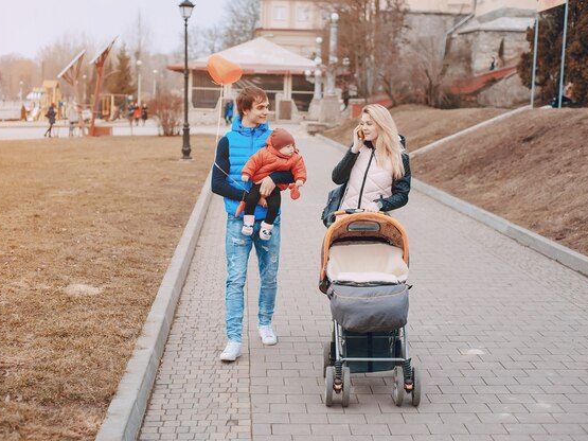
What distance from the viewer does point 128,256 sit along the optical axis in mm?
9286

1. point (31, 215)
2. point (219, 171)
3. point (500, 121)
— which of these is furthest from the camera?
point (500, 121)

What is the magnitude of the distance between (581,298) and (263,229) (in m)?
4.07

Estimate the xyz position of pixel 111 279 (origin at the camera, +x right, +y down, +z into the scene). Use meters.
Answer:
(-1.85, 0.60, 8.04)

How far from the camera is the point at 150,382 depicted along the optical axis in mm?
5483

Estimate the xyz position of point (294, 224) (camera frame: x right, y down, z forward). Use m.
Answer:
(0.00, 0.06, 13.12)

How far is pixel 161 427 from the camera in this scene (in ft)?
15.9

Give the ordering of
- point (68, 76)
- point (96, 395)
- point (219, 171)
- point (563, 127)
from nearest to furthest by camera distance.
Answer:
point (96, 395) → point (219, 171) → point (563, 127) → point (68, 76)

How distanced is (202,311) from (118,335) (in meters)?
1.53

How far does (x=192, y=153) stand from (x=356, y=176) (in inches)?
880

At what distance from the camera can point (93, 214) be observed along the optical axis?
1221cm

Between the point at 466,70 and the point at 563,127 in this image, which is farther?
the point at 466,70

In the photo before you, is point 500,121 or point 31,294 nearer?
point 31,294

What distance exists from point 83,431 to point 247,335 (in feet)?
8.49

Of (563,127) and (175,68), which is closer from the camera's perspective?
(563,127)

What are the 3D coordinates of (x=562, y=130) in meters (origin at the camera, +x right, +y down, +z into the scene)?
(5.66, -1.89, 16.82)

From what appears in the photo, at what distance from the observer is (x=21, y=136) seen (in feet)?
128

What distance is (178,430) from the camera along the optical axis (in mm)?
4791

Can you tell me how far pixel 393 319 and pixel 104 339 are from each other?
2271mm

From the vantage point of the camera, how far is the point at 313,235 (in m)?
12.0

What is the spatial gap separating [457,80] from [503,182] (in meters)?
25.3

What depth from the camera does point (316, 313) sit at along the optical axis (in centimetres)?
754

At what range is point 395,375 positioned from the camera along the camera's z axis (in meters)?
5.21
